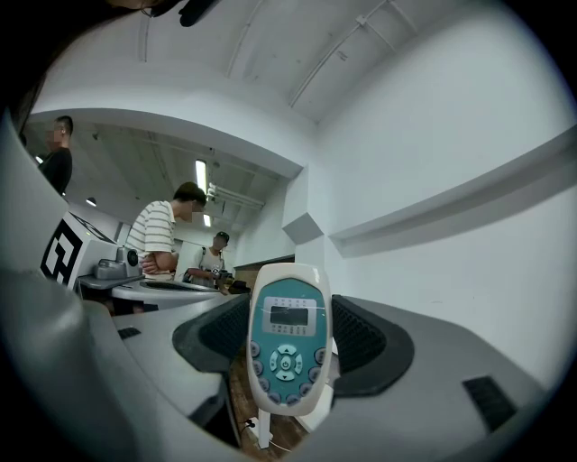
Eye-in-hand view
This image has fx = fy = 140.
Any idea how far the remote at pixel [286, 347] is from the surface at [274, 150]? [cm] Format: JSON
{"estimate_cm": 127.7}
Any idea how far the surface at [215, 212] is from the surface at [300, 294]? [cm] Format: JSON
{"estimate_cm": 448.7}
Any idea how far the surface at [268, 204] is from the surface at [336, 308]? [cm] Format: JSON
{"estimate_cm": 296.7}
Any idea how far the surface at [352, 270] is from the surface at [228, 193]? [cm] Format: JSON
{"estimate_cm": 292.3}
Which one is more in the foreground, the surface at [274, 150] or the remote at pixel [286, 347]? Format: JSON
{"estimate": "remote at pixel [286, 347]"}
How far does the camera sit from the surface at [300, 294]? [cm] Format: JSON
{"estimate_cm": 8.4}
